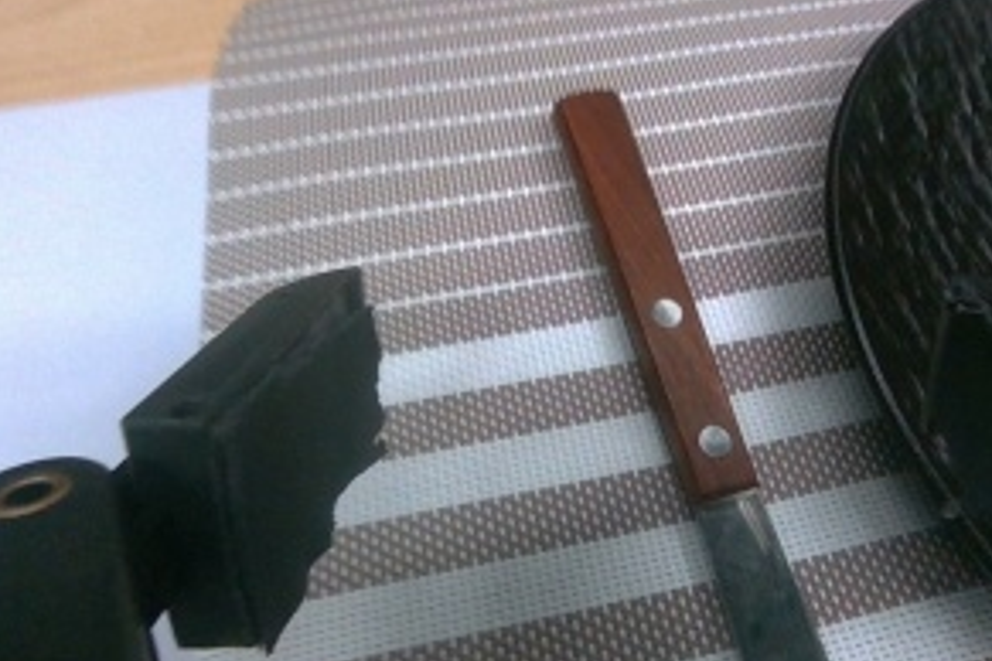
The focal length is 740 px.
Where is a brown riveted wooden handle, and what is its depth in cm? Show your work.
Location: (676, 356)
Endpoints: (626, 304), (687, 283)
Apparent size = √((687 - 626)² + (304 - 283)²) = 65 px
Physical size ≈ 1.3 cm
Distance = focal length · physical size / apparent size = 740 · 1.3 / 65 = 14.8 cm
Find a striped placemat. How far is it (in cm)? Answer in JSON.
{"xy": [509, 580], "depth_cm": 13.1}
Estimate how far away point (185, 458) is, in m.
0.066
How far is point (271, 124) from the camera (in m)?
0.185
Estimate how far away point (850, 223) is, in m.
0.145
